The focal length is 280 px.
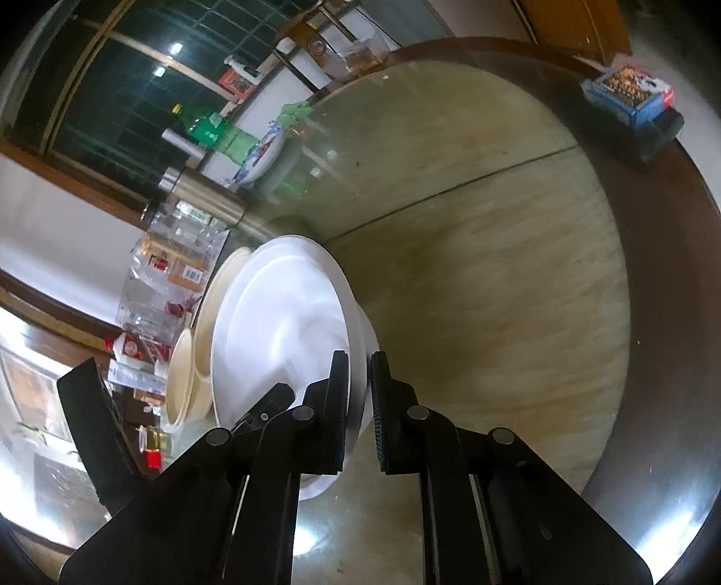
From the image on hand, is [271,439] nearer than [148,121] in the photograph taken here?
Yes

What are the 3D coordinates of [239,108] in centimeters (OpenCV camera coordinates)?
(-62.7, -100.0, 114.7)

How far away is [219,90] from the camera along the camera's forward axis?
106.7cm

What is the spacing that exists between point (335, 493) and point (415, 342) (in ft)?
0.468

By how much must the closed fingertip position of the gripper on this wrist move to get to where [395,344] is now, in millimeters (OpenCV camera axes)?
(28, 1, 74)

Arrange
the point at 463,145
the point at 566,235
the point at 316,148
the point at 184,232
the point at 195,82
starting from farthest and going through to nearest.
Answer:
1. the point at 195,82
2. the point at 184,232
3. the point at 316,148
4. the point at 463,145
5. the point at 566,235

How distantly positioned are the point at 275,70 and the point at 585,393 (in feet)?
5.459

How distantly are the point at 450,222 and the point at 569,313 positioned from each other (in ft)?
0.384

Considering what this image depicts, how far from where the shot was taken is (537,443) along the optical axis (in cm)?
11.5

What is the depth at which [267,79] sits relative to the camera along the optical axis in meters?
1.090

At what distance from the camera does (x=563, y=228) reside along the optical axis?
14.4 centimetres

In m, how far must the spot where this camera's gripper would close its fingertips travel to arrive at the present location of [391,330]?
0.086

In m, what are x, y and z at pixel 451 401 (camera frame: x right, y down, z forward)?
(0.060, 0.068, 0.160)

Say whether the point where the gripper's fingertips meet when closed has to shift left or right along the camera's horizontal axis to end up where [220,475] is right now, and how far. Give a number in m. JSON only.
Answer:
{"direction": "left", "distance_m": 0.035}

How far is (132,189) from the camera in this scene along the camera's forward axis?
3.990ft

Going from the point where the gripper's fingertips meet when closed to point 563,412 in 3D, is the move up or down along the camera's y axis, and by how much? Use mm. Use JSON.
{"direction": "down", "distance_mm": 29}

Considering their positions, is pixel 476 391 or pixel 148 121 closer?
pixel 476 391

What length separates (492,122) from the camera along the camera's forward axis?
21.0 centimetres

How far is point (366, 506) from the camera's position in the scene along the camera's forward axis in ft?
0.539

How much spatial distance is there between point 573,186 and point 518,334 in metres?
0.118

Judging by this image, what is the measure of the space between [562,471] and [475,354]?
9.6cm

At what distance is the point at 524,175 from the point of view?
0.174 meters

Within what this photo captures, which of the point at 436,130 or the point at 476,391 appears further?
the point at 436,130

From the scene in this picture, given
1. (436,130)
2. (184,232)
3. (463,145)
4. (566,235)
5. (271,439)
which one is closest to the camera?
(271,439)

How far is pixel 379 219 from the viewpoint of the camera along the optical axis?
0.878ft

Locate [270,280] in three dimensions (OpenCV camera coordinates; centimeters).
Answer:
(-6.0, -1.0, 18.8)

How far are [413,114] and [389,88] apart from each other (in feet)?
0.432
